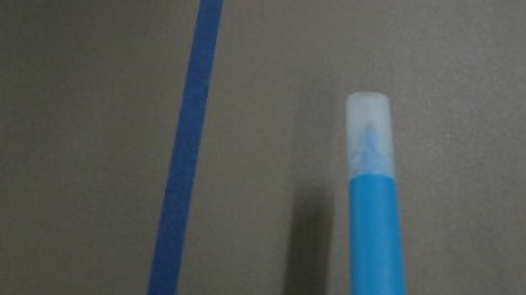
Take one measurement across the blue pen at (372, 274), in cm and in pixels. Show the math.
Real size ≈ 1.4 cm
Opposite edges: (352, 276), (403, 271)
Size in the image = √((403 − 352)² + (276 − 271)²) = 51 px
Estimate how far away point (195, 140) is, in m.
0.248
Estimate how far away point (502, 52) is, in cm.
28.7
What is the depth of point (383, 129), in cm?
20.4
